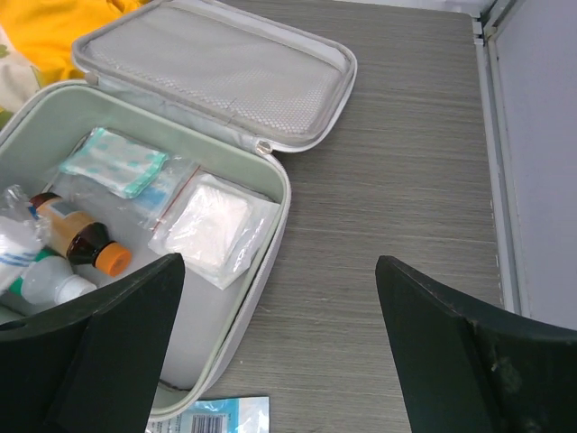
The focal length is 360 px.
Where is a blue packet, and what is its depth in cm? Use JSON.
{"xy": [231, 415], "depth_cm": 30.9}
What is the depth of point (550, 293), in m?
0.352
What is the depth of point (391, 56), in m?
0.452
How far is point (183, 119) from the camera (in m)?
0.318
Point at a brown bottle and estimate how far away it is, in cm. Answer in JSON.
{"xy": [78, 238], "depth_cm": 31.4}
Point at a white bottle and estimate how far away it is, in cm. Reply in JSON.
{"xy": [49, 281], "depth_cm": 30.4}
